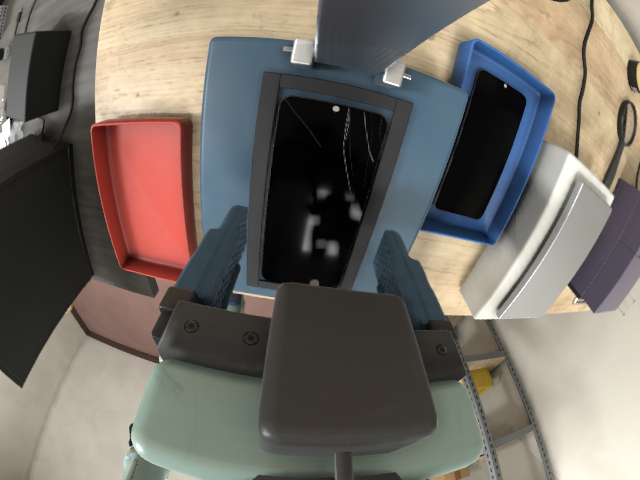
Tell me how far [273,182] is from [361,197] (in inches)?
2.58

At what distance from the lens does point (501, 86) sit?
0.170m

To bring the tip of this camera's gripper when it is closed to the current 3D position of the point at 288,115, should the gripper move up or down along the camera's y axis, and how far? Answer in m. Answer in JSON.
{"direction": "up", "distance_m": 0.079}

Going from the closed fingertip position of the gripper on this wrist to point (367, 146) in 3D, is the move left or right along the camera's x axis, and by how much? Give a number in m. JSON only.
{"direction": "right", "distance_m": 0.036}

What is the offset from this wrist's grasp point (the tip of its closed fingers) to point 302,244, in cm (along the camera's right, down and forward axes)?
(-1.1, 0.6, 4.7)

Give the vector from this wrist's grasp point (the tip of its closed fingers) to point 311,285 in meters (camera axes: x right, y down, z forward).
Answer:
(0.002, 0.013, -0.102)

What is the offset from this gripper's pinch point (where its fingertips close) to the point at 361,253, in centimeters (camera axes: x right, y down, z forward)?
(3.9, 1.4, 5.6)

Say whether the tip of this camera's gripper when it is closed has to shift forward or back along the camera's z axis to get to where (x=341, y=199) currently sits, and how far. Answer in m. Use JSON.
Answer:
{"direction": "forward", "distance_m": 0.025}

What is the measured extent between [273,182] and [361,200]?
66 mm

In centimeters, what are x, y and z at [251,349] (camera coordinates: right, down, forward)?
(-1.8, 3.0, 6.1)

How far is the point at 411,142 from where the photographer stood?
0.163 m

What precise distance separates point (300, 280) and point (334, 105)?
151 millimetres

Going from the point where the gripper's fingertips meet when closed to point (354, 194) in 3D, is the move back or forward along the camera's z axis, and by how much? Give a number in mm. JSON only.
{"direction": "forward", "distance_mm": 23}

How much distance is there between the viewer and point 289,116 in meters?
0.149

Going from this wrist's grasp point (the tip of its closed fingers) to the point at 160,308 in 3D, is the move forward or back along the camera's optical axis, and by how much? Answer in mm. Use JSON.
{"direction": "back", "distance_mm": 85}

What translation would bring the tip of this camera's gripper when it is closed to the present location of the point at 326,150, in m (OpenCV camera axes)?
(0.008, -0.058, 0.004)

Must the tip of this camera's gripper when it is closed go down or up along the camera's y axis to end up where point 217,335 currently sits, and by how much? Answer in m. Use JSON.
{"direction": "down", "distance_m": 0.029}

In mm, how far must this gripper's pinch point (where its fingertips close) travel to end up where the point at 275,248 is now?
60

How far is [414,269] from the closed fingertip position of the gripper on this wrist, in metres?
0.066

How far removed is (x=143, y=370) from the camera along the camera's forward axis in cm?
200.0
